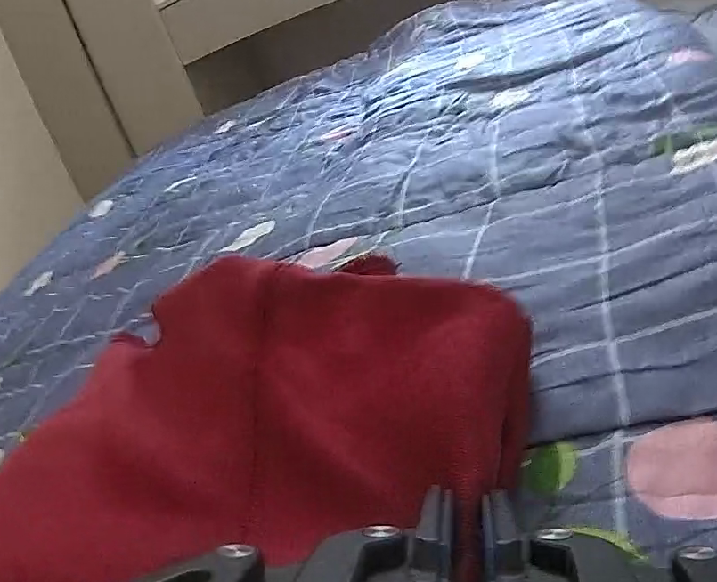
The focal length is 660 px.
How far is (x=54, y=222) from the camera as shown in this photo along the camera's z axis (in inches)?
77.68

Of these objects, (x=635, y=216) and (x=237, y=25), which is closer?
(x=635, y=216)

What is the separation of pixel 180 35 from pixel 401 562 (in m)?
1.98

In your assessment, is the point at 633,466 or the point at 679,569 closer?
the point at 679,569

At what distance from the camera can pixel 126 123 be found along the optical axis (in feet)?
6.44

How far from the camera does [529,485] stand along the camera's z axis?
0.20 metres

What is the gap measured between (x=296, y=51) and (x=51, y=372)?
1.67 metres

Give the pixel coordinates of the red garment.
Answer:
[280,417]

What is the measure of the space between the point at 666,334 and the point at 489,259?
0.12 metres

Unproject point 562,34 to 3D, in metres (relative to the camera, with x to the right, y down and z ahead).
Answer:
(0.240, -0.323, 0.753)

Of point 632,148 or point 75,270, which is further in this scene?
point 75,270

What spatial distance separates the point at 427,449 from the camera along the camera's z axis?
0.17 m

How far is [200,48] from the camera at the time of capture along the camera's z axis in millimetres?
1835

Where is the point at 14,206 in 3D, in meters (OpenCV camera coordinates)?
(-1.055, -0.272, 1.826)

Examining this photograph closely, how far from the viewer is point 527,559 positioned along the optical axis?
95mm

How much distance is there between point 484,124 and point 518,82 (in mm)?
110

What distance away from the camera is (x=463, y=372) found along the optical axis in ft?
0.60

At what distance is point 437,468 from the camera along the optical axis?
16.6 centimetres
